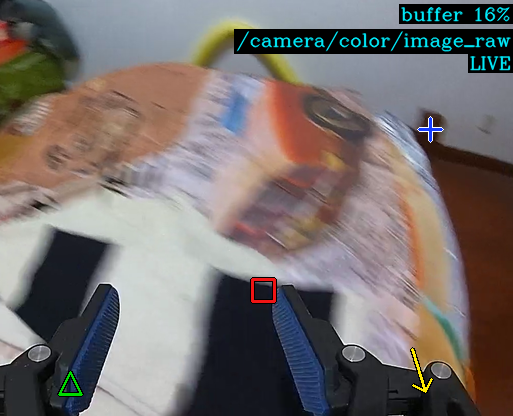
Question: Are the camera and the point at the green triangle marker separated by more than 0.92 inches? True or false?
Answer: true

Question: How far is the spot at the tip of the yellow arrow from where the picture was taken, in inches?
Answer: 2.5

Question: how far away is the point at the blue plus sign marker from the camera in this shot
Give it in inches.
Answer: 28.7

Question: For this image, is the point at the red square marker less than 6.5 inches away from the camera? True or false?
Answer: false

